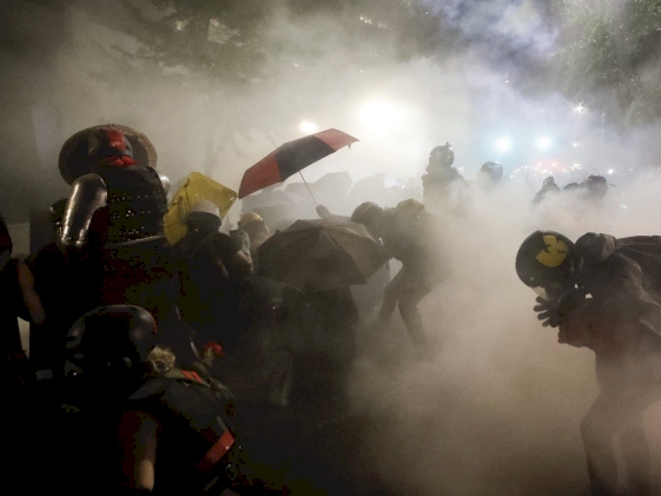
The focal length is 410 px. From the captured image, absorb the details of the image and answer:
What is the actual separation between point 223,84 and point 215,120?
3.85ft

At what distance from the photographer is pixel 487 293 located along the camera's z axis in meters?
6.29

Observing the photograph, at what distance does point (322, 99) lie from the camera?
53.3 feet

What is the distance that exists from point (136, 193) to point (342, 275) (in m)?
1.87

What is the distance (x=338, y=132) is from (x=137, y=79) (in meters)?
8.55

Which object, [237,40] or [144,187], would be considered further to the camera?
[237,40]

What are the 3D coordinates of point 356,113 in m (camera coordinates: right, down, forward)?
(1.18, -5.78, 17.46)

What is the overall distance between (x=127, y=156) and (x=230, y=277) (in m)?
1.42

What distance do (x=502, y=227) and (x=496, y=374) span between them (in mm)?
3713

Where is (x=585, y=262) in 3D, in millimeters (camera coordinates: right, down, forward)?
(1520, 85, 2274)

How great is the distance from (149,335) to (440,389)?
3.29m

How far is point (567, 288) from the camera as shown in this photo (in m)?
2.43

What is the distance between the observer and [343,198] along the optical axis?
1080cm

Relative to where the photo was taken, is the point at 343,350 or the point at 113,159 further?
the point at 343,350

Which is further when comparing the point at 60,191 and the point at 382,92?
the point at 382,92

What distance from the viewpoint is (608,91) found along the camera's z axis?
1535cm

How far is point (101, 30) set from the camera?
38.0ft

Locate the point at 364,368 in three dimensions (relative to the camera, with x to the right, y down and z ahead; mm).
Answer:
(423, 1434, 4826)

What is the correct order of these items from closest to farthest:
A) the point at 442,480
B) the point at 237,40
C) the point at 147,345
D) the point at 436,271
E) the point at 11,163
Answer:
the point at 147,345
the point at 442,480
the point at 436,271
the point at 11,163
the point at 237,40

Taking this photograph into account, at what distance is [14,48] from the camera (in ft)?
31.6

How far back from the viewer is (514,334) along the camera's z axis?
5233 mm

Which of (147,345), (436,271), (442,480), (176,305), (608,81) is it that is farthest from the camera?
(608,81)

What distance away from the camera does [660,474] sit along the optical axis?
2720mm
